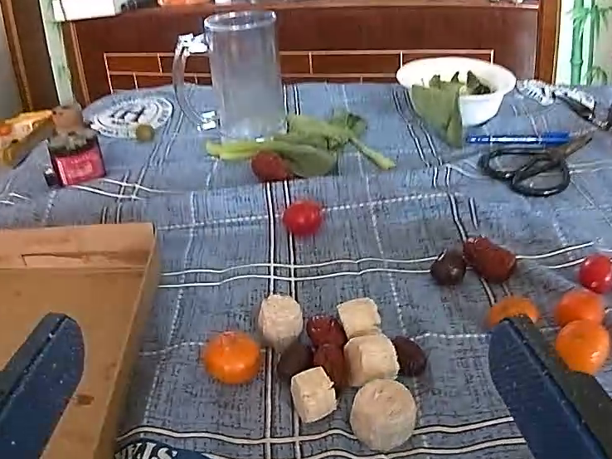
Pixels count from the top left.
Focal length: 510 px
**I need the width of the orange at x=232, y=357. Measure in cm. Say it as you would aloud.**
three centimetres

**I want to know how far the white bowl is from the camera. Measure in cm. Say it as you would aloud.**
fifty-six centimetres

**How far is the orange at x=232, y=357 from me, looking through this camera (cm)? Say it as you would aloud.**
twenty-seven centimetres

